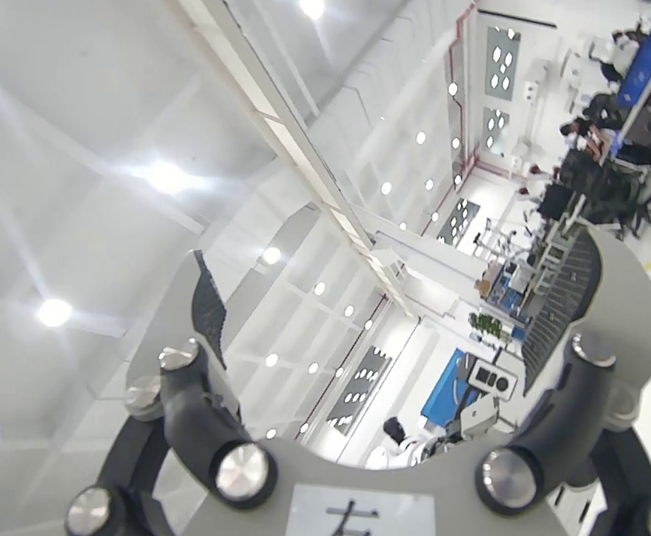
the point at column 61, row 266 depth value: 2.97 meters
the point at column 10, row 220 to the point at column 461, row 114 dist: 6.17 meters
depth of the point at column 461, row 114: 5.91 meters
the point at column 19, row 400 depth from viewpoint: 3.20 meters
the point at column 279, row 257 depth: 4.34 meters
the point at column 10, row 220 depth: 2.58 meters
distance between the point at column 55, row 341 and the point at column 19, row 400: 0.58 meters
